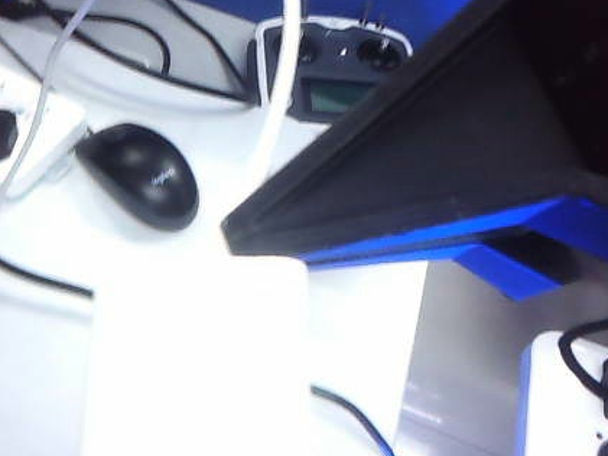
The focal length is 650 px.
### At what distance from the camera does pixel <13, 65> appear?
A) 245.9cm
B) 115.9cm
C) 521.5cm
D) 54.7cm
D)

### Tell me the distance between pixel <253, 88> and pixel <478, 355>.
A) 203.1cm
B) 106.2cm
B)

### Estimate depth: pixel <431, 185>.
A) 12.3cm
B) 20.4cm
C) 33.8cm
A)

